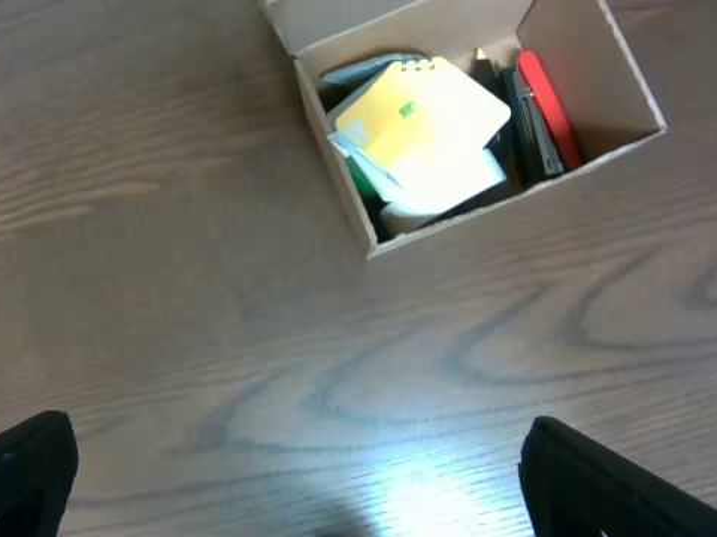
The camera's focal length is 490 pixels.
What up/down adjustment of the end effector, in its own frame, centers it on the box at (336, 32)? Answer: Up by 7.3 cm.
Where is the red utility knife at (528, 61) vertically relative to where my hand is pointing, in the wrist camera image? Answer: Up by 5.3 cm.
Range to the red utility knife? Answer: 37.5 cm.
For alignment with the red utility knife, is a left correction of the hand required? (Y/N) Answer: N.
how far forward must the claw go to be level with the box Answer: 28.1 cm.
